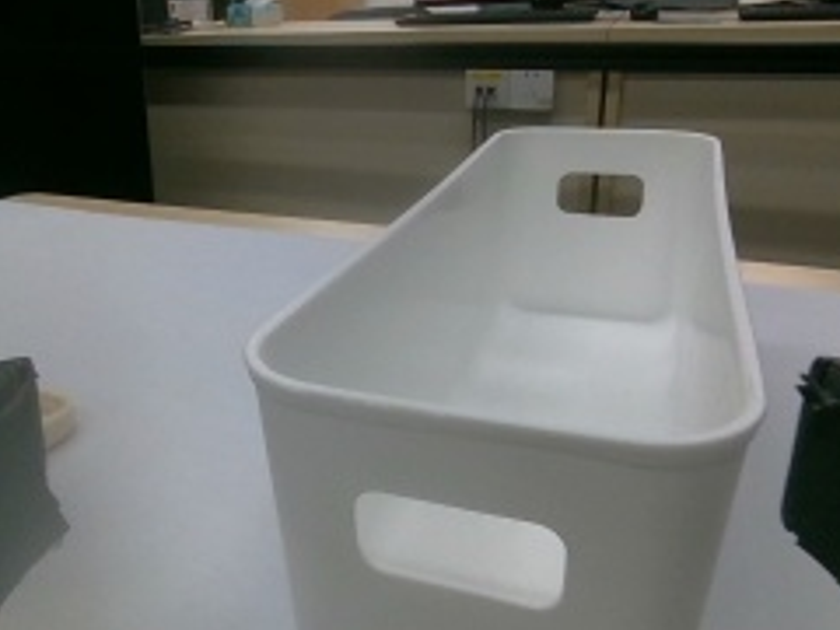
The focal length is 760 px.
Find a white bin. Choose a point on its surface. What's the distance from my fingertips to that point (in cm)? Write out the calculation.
Where the fingertips would meet: pixel (405, 375), depth ~ 11.2 cm
White bin: pixel (509, 386), depth ~ 32.8 cm
Ahead = object depth - fingertip depth = 32.8 - 11.2 = 21.6 cm
Right of the fingertips ~ 6.2 cm
Down from the fingertips ~ 1.8 cm
Distance = sqrt(ahead**2 + right**2 + down**2) = sqrt(21.6**2 + 6.2**2 + 1.8**2) = 22.5 cm
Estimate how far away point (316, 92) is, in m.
1.657
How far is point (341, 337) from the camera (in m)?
0.203
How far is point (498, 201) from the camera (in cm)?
35.9
